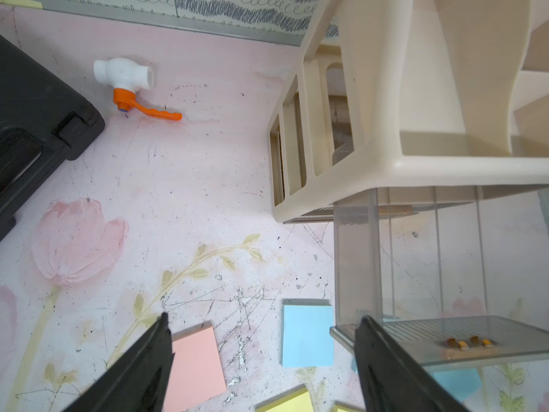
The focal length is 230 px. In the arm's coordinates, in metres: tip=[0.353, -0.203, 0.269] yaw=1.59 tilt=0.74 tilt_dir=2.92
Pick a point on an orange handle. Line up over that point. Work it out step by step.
Orange handle: at (158, 113)
Going straight down, the gripper lands at: (227, 282)
Error right in the image ≈ -0.110 m
Error up in the image ≈ 0.228 m
Image right, in the arm's axes = (cos(yaw), sin(yaw)) = (cos(1.59), sin(1.59)) = (-0.019, 1.000)
Image up, in the arm's axes = (-sin(yaw), cos(yaw)) = (-1.000, -0.019)
Move = error right × image right + error up × image up = -0.110 × (-0.019, 1.000) + 0.228 × (-1.000, -0.019) = (-0.226, -0.114) m
Target = tip + move = (0.353, -0.203) + (-0.226, -0.114) = (0.127, -0.317) m
Length of the move = √((-0.226)² + (-0.114)²) = 0.253 m
Lined up before moving (within 0.02 m)? 0.253 ≥ 0.02, so no
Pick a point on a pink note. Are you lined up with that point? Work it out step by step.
Pink note: at (196, 360)
Going straight down, the gripper lands at: (227, 282)
Error right in the image ≈ -0.038 m
Error up in the image ≈ -0.088 m
Image right, in the arm's axes = (cos(yaw), sin(yaw)) = (cos(1.59), sin(1.59)) = (-0.019, 1.000)
Image up, in the arm's axes = (-sin(yaw), cos(yaw)) = (-1.000, -0.019)
Move = error right × image right + error up × image up = -0.038 × (-0.019, 1.000) + (-0.088) × (-1.000, -0.019) = (0.089, -0.036) m
Target = tip + move = (0.353, -0.203) + (0.089, -0.036) = (0.442, -0.239) m
Length of the move = √(0.089² + (-0.036)²) = 0.096 m
Lined up (within 0.02 m)? 0.096 ≥ 0.02, so no
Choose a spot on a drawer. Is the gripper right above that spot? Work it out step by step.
Drawer: at (456, 334)
Going straight down, the gripper lands at: (227, 282)
Error right in the image ≈ 0.171 m
Error up in the image ≈ -0.027 m
Image right, in the arm's axes = (cos(yaw), sin(yaw)) = (cos(1.59), sin(1.59)) = (-0.019, 1.000)
Image up, in the arm's axes = (-sin(yaw), cos(yaw)) = (-1.000, -0.019)
Move = error right × image right + error up × image up = 0.171 × (-0.019, 1.000) + (-0.027) × (-1.000, -0.019) = (0.024, 0.172) m
Target = tip + move = (0.353, -0.203) + (0.024, 0.172) = (0.377, -0.031) m
Length of the move = √(0.024² + 0.172²) = 0.174 m
Lined up (within 0.02 m)? 0.174 ≥ 0.02, so no
